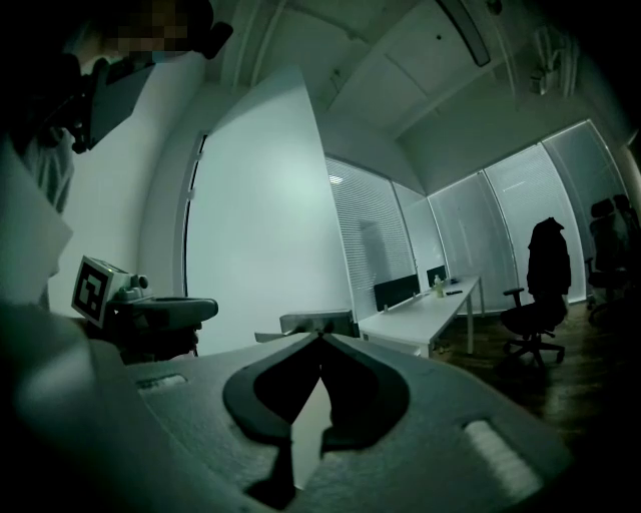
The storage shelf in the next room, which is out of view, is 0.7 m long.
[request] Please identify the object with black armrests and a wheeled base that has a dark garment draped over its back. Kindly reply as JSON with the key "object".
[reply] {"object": "office chair"}
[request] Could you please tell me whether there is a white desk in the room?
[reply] Yes, there is a white desk in the room.
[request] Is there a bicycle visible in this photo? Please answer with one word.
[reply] No
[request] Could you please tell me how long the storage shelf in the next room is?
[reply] It is 0.7 m long.
[request] how far between the spot @ column 315, row 322 and the point at column 326, row 132
[reply] 6.4 feet.
